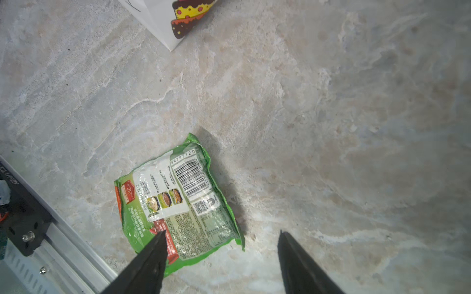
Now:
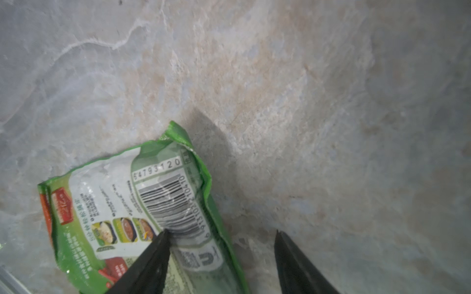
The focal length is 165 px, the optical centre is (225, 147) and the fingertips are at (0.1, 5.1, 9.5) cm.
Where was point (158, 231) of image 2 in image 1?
[183, 194]
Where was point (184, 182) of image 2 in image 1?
[197, 162]
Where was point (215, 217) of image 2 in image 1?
[214, 182]
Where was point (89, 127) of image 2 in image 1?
[144, 144]
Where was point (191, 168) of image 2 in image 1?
[200, 155]
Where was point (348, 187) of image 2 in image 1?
[285, 158]
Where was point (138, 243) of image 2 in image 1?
[172, 206]
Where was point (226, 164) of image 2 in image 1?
[219, 154]
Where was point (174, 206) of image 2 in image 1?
[192, 174]
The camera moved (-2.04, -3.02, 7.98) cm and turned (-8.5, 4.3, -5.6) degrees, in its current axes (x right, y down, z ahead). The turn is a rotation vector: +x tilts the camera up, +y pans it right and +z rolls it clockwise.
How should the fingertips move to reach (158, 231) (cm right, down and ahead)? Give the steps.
Same point in image 1: (183, 194)
Lens distortion: small
With the camera's turn undone = (183, 194) rotated by (8.5, -4.3, 5.6) degrees = (168, 164)
Disparity in y = 164 − 231 = -67 px
Pixels from centre = 164 − 147 = 17 px
Depth = (focal length × move down − pixels from centre × move ahead) ÷ disparity = (165 × (-3.02) − 17 × 7.98) ÷ (-67) = (-498.3 − 135.66) ÷ (-67) = -633.96 ÷ (-67) = 9.5 cm
Right of the camera ≈ -3.8 cm
Down from the camera ≈ 4.5 cm
From the fingertips = (right, down, depth) − fingertips = (-3.8, 4.5, 9.5) − (0.1, 5.1, 9.5) = (-3.9, -0.6, 0.0) cm
Between the fingers? maybe
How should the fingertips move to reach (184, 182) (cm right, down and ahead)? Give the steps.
Same point in image 1: (197, 162)
Lens distortion: small
With the camera's turn undone = (197, 162) rotated by (8.5, -4.3, 5.6) degrees = (184, 134)
Disparity in y = 134 − 182 = -48 px
Pixels from centre = 134 − 147 = -13 px
Depth = (focal length × move down − pixels from centre × move ahead) ÷ disparity = (165 × (-3.02) − (-13) × 7.98) ÷ (-48) = (-498.3 − (-103.74)) ÷ (-48) = -394.56 ÷ (-48) = 8.2 cm
Right of the camera = (x − centre x) × depth ÷ focal length = (184 − 225) × 8.2 ÷ 165 = -2.0 cm
Down from the camera = (y − centre y) × depth ÷ focal length = (182 − 147) × 8.2 ÷ 165 = 1.7 cm
From the fingertips = (right, down, depth) − fingertips = (-2.0, 1.7, 8.2) − (0.1, 5.1, 9.5) = (-2.1, -3.4, -1.3) cm
Between the fingers? no
